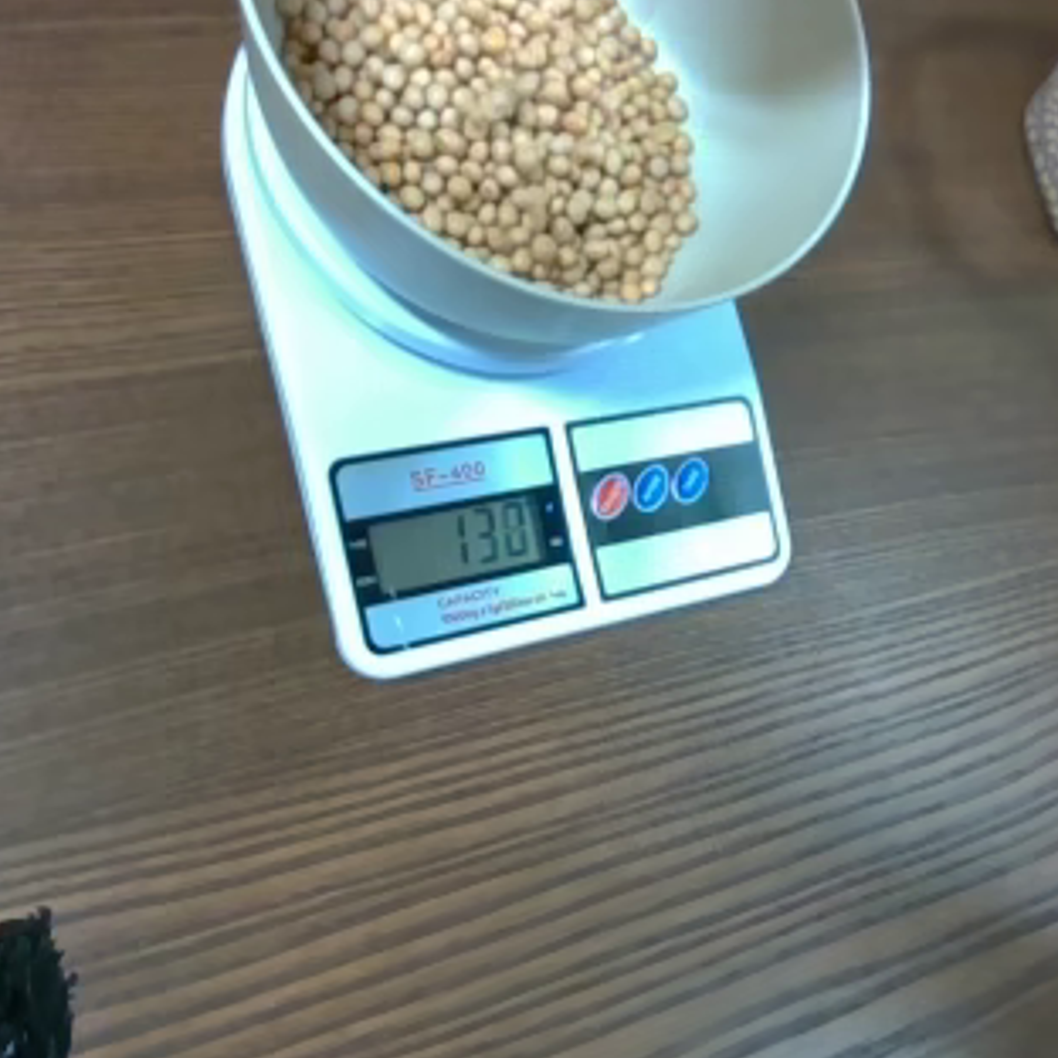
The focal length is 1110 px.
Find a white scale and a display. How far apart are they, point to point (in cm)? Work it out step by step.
White scale: pixel (544, 493), depth: about 32.8 cm
Display: pixel (459, 544), depth: about 31.7 cm
Difference in the image plane: about 2.8 cm
Depth difference = 32.8 - 31.7 = 1.1 cm
Total distance = sqrt(difference in the image plane^2 + depth difference^2) = sqrt(2.8^2 + 1.1^2) = 3.0 cm
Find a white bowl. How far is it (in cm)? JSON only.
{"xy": [761, 42], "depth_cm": 32.1}
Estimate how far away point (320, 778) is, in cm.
30.7
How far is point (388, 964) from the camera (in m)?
0.306
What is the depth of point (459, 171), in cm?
29.1
